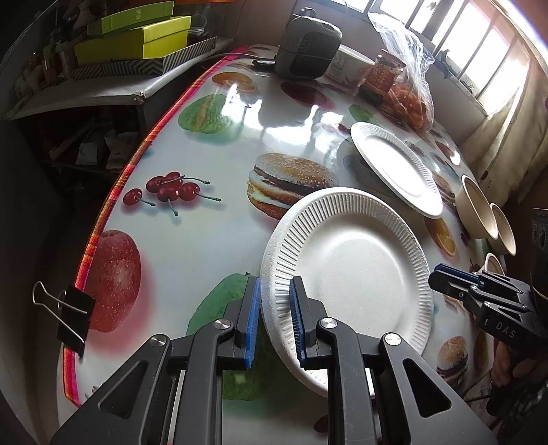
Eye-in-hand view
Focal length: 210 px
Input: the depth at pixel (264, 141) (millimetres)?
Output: 214 millimetres
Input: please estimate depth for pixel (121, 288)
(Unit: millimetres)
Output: 120 millimetres
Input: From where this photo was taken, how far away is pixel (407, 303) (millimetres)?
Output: 157 millimetres
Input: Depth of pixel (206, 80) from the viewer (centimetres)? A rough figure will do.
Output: 26 centimetres
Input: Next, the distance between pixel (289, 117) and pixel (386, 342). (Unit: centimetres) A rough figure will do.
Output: 27 centimetres
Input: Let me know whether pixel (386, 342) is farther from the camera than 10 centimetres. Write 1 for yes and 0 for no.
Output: 0
